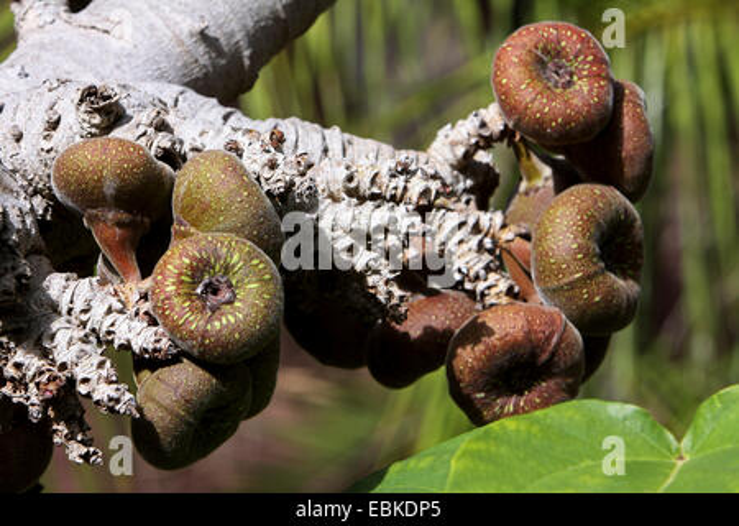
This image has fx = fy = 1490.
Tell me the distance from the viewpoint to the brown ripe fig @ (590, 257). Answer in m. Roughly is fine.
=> 0.44m.
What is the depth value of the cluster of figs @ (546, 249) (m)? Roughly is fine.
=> 0.44m.
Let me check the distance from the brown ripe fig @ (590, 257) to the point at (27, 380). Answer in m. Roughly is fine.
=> 0.17m.
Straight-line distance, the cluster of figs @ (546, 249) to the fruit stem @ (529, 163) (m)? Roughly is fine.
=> 0.04m.
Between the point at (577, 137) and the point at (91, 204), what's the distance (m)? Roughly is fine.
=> 0.15m.
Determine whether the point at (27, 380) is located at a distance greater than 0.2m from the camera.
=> Yes.
